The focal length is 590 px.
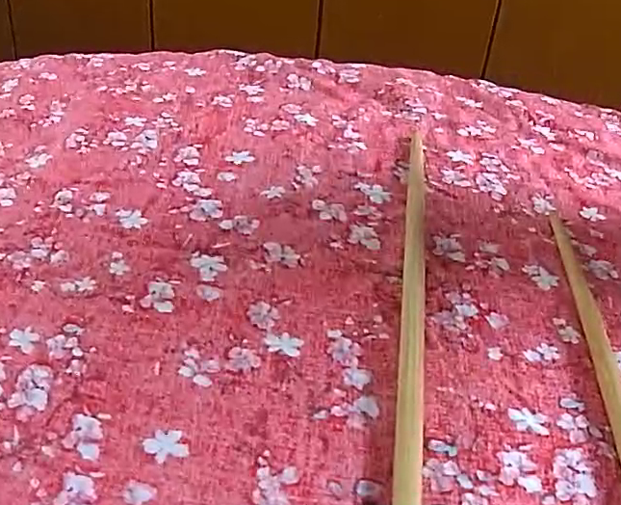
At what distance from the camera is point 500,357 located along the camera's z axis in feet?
0.511

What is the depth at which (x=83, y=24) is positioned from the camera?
123.2 centimetres

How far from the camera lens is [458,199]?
21.5 centimetres

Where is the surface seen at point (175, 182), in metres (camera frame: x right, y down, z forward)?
(-0.050, -0.027, 0.216)

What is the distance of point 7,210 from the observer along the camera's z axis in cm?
20.4

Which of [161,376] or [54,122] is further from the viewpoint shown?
[54,122]

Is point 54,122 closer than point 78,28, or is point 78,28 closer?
point 54,122

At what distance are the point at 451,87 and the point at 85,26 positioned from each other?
1203mm

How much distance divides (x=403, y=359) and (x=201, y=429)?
0.179ft

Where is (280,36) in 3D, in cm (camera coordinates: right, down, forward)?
(-7.7, -47.7, 124.3)

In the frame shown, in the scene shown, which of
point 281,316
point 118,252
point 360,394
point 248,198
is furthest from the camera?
point 248,198

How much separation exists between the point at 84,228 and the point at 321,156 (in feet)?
0.306

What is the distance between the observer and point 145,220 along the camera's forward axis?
19.8cm

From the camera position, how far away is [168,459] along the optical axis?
12.8 centimetres

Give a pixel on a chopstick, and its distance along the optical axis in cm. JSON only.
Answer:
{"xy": [409, 332], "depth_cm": 15.7}

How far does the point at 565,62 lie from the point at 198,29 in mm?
804

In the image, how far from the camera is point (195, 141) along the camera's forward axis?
239mm

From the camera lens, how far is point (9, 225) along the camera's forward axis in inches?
7.76
